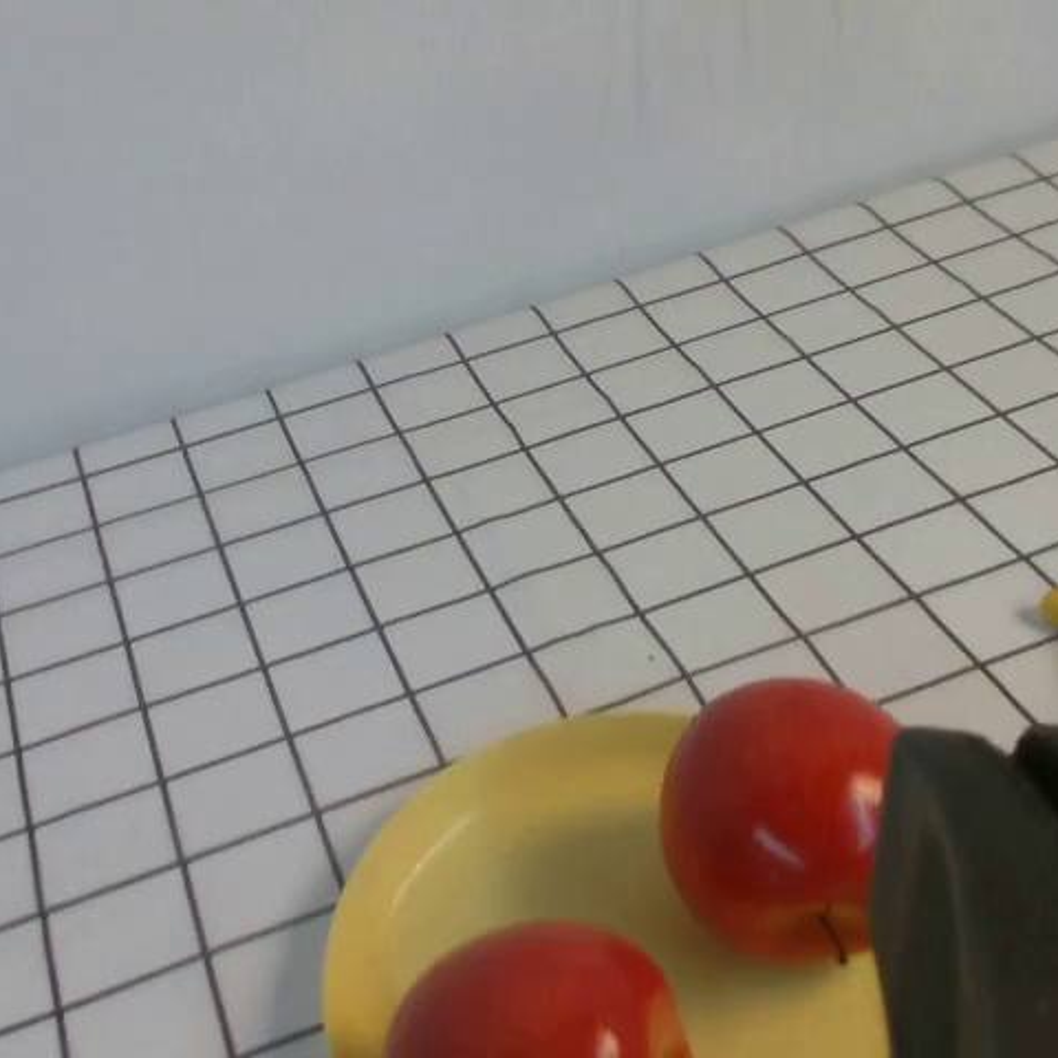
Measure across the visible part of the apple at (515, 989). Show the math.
Actual span ≈ 6.8 cm
Edges: (411, 989), (671, 989)
Span in pixels = 671 - 411 = 260 px
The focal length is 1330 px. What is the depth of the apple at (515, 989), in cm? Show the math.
Distance = focal length · actual span / span in pixels = 1330 · 6.8 / 260 = 34.8 cm
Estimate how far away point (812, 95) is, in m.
0.694
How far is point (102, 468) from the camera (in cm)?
64.6
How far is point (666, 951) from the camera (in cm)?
40.7
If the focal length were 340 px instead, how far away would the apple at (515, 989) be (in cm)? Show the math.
Distance = focal length · actual span / span in pixels = 340 · 6.8 / 260 = 8.9 cm
